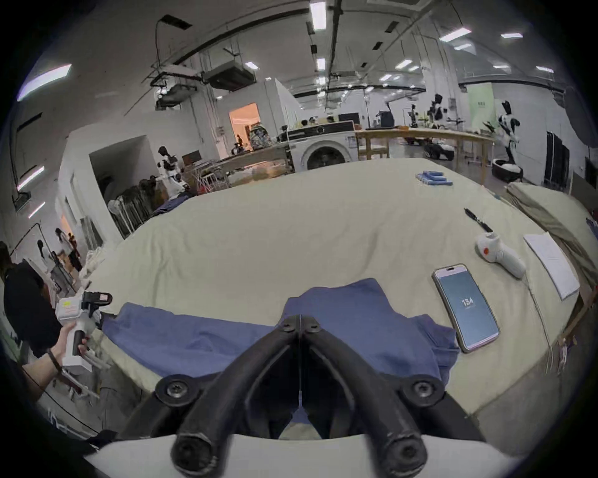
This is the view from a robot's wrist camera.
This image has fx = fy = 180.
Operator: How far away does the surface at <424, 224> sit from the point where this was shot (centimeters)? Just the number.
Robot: 36.5
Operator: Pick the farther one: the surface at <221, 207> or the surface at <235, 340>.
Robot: surface at <221, 207>
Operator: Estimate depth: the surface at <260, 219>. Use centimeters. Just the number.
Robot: 57.8
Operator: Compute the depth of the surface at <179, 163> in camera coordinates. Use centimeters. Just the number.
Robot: 446.5
